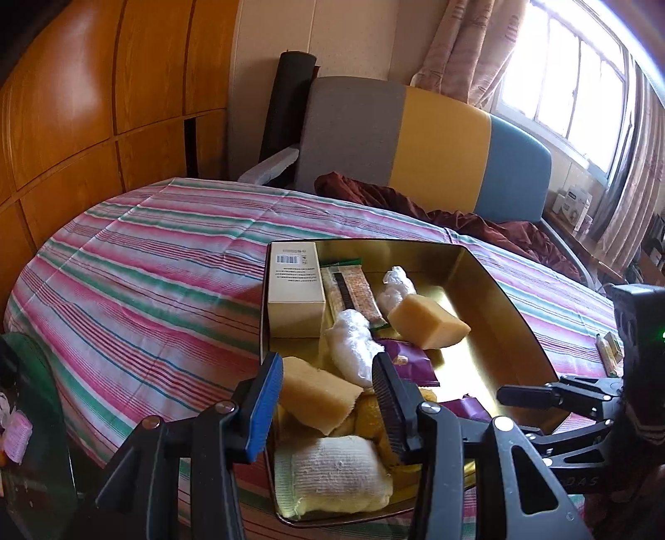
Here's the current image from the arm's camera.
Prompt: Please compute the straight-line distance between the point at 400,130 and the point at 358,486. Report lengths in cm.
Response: 104.9 centimeters

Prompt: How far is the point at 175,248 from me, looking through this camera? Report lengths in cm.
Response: 34.4 centimeters

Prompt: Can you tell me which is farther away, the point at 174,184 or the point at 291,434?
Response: The point at 174,184

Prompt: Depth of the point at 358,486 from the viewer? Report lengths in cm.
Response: 11.7 centimeters

